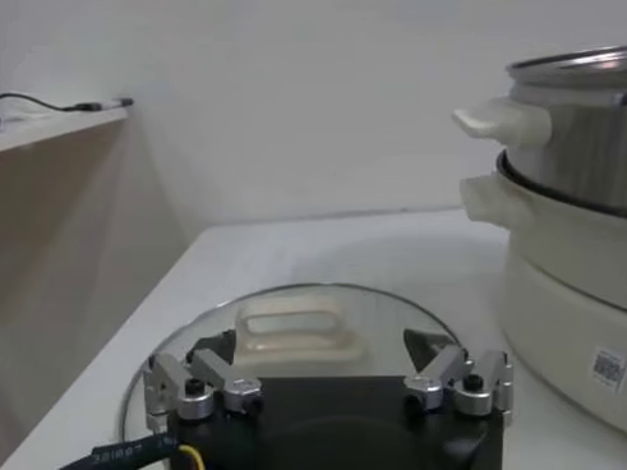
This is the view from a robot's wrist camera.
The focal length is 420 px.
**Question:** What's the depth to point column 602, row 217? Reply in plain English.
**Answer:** Roughly 8.9 in.

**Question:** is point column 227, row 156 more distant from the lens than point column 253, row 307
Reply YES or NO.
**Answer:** YES

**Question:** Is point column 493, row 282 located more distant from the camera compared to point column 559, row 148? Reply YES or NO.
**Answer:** YES

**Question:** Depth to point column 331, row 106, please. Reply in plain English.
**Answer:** 24.5 in, roughly.

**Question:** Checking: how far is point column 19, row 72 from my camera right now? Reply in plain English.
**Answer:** Approximately 25.4 in.

